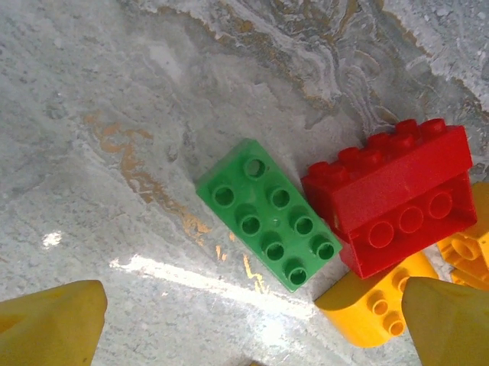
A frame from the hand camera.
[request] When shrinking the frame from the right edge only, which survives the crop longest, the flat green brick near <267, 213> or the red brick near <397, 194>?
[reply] The flat green brick
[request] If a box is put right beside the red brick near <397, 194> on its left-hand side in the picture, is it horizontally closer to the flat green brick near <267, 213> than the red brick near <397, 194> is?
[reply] Yes
